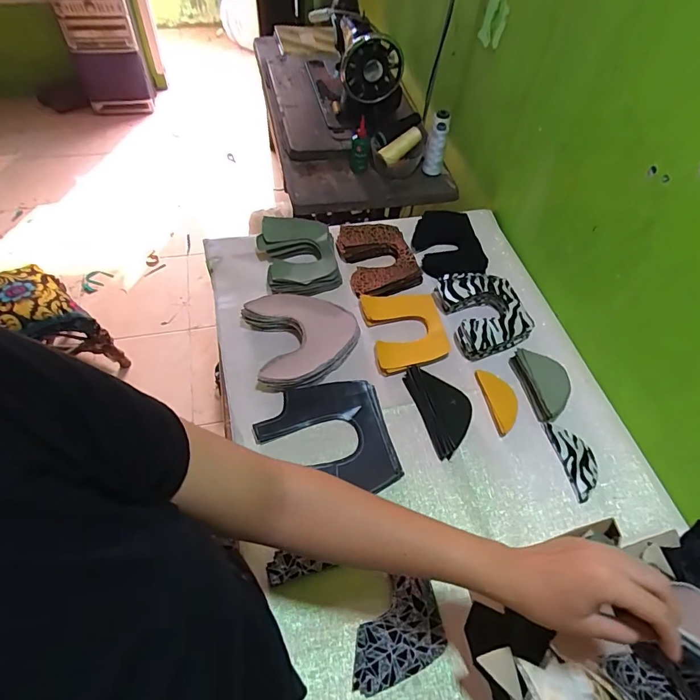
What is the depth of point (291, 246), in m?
0.783
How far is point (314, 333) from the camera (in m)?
0.689
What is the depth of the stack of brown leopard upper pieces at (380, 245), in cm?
84.6
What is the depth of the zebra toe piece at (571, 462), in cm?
64.2
